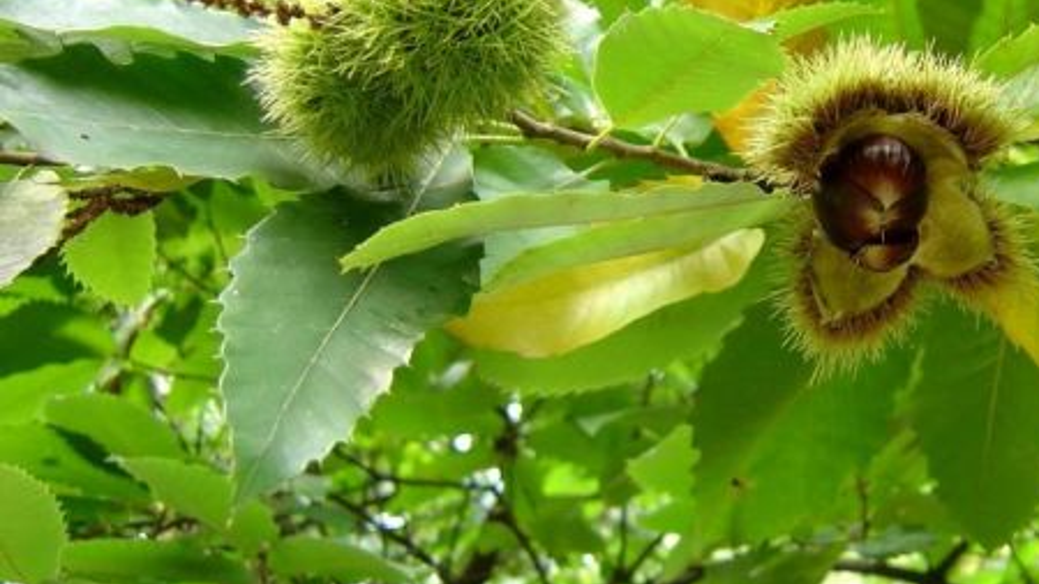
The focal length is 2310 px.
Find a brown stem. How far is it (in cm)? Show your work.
Pixel: (633, 151)
Edge pixels: (509, 121), (772, 185)
Apparent size = √((772 − 509)² + (185 − 121)²) = 271 px
Physical size ≈ 5.8 cm
Distance = focal length × physical size / apparent size = 2310 × 5.8 / 271 = 49.4 cm
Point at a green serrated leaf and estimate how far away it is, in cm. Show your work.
Pixel: (546, 215)
Edge pixels: (342, 257), (772, 197)
Apparent size = √((772 − 342)² + (257 − 197)²) = 434 px
Physical size ≈ 8.0 cm
Distance = focal length × physical size / apparent size = 2310 × 8.0 / 434 = 42.6 cm
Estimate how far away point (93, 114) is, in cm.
44.4
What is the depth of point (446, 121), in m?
0.469
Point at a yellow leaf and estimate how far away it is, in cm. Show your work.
Pixel: (601, 296)
Edge pixels: (456, 335), (760, 248)
Apparent size = √((760 − 456)² + (335 − 248)²) = 316 px
Physical size ≈ 6.7 cm
Distance = focal length × physical size / apparent size = 2310 × 6.7 / 316 = 49.0 cm
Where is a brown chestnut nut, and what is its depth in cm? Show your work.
Pixel: (873, 199)
Edge pixels: (871, 135), (876, 271)
Apparent size = √((876 − 871)² + (271 − 135)²) = 136 px
Physical size ≈ 2.8 cm
Distance = focal length × physical size / apparent size = 2310 × 2.8 / 136 = 47.6 cm
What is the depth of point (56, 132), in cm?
43.1
